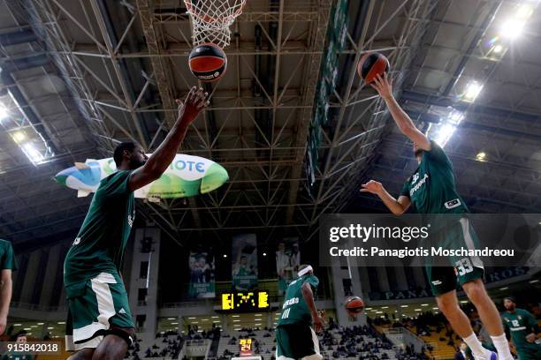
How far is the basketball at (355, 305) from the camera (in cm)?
649.2
